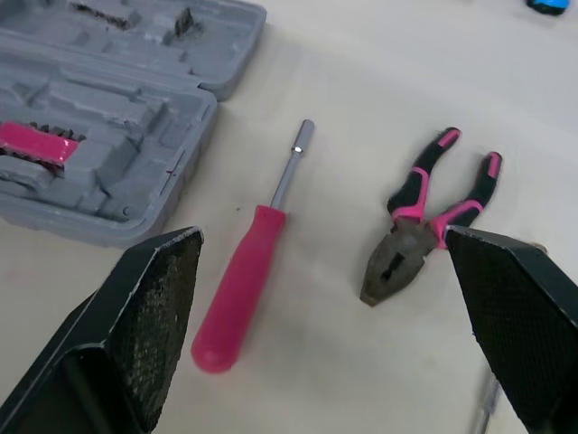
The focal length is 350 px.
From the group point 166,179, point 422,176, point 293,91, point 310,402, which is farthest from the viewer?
point 293,91

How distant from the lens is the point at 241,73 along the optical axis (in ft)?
0.896

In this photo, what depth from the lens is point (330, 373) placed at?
0.168 m

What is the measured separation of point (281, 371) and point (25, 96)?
0.228 m

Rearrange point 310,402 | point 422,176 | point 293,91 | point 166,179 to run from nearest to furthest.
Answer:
point 310,402 < point 166,179 < point 422,176 < point 293,91

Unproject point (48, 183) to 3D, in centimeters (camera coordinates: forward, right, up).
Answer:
(19.0, -13.2, 1.9)

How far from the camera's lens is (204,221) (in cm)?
20.4

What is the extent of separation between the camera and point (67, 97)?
22.0 centimetres

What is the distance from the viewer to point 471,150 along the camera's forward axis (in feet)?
0.873

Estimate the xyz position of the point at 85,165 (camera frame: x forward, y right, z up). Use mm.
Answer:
(191, -112, 30)

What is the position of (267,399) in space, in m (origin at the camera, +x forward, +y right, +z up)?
(0.159, -0.010, -0.081)

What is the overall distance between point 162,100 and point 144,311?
201 mm

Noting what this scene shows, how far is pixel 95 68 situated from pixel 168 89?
0.169ft

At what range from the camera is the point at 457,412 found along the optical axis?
162mm

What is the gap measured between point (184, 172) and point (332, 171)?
0.314 feet

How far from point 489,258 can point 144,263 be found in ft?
0.242

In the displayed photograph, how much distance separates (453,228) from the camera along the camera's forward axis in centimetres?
9.4

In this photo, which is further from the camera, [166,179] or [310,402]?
[166,179]

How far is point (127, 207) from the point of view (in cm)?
20.0

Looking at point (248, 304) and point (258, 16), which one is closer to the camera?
point (248, 304)

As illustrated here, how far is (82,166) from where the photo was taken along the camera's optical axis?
0.623 ft

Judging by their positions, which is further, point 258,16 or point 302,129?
point 258,16

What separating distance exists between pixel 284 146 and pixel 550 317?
20.1 cm
